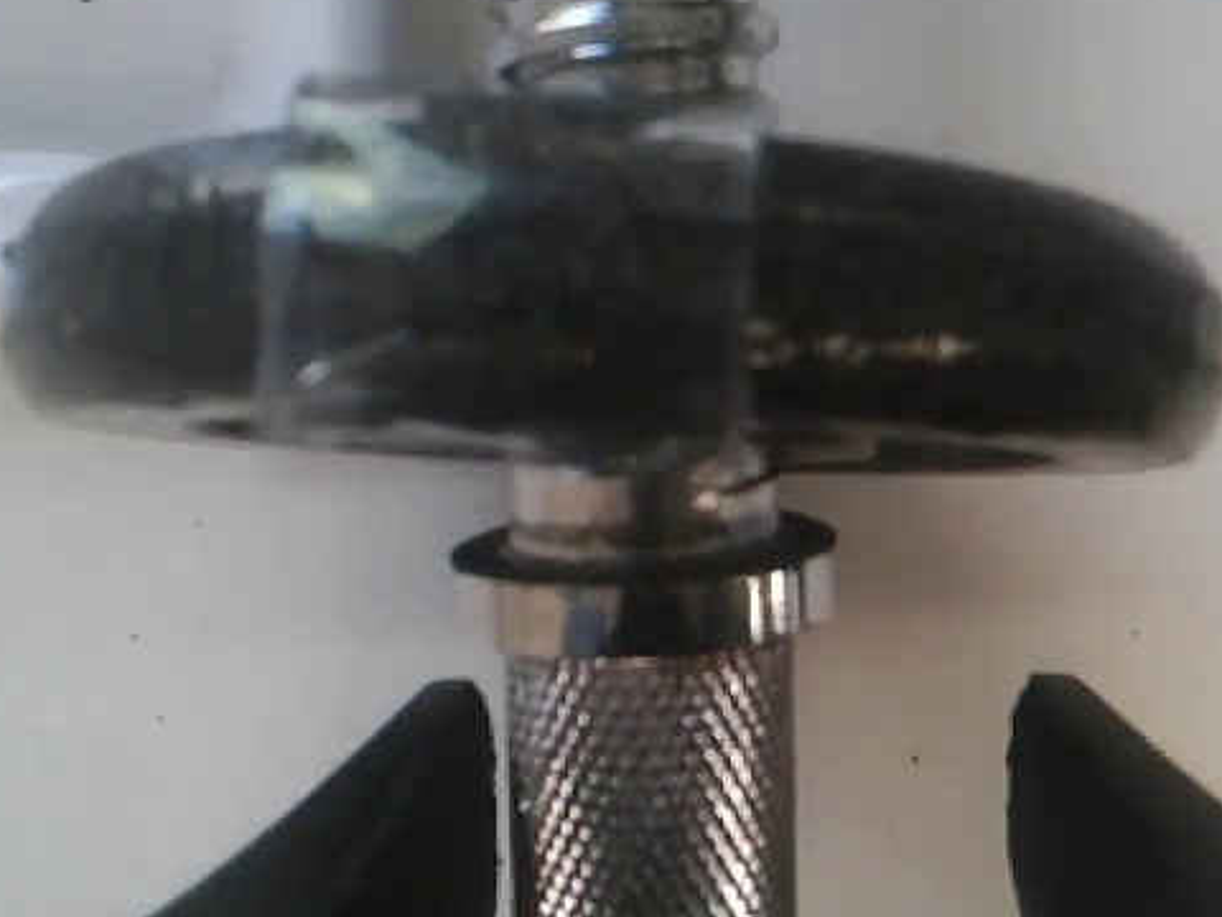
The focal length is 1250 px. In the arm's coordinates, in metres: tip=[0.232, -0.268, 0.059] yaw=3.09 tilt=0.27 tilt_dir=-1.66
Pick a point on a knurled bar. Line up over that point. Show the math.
Knurled bar: at (650, 874)
Where the gripper would land: (751, 769)
Error right in the picture ≈ -0.008 m
Error up in the picture ≈ 0.000 m
Picture right, in the arm's axes = (cos(yaw), sin(yaw)) = (cos(3.09), sin(3.09)) = (-0.999, 0.052)
Picture up, in the arm's axes = (-sin(yaw), cos(yaw)) = (-0.052, -0.999)
Move = error right × picture right + error up × picture up = -0.008 × (-0.999, 0.052) + 0.000 × (-0.052, -0.999) = (0.008, 0.000) m
Goal = tip + move = (0.232, -0.268) + (0.008, 0.000) = (0.240, -0.268) m
Length of the move = √(0.008² + 0.000²) = 0.008 m
Lined up to begin with (within 0.02 m)? 0.008 < 0.02, so yes
